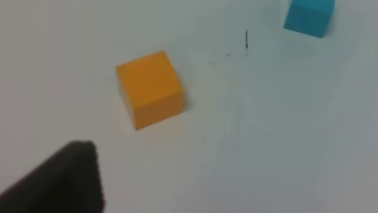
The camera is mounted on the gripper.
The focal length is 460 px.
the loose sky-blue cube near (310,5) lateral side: right
